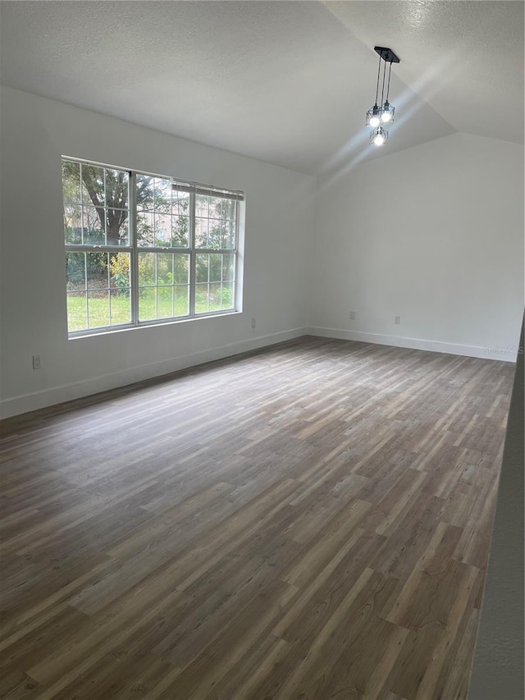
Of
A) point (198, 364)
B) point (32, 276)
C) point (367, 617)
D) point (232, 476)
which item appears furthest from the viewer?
point (198, 364)

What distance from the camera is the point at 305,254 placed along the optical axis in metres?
7.70

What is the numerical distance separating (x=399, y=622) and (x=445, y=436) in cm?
218

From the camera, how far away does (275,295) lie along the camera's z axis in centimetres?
714

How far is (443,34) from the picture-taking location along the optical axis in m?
3.31

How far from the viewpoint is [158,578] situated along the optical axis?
2.18 meters

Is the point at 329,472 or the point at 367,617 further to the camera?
the point at 329,472

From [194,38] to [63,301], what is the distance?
2195 millimetres

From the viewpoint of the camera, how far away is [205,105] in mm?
4520

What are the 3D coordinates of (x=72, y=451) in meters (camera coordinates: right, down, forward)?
(-1.25, 0.67, 3.42)

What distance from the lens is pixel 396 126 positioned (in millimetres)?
5977

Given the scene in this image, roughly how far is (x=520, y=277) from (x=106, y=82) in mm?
5157

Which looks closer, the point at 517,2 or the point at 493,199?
the point at 517,2

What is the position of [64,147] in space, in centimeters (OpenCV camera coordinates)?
(-156, -159, 407)

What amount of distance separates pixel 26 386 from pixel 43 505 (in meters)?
1.61

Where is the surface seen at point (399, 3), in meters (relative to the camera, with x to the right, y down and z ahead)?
(0.81, -2.04, 3.06)

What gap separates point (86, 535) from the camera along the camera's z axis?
248cm

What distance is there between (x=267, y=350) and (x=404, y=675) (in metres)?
5.24

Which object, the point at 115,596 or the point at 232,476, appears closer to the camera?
the point at 115,596

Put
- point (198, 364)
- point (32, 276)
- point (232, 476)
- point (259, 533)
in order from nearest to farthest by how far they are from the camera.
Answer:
point (259, 533)
point (232, 476)
point (32, 276)
point (198, 364)

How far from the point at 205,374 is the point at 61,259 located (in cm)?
192

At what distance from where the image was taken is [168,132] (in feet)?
16.2

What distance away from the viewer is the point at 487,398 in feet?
16.4
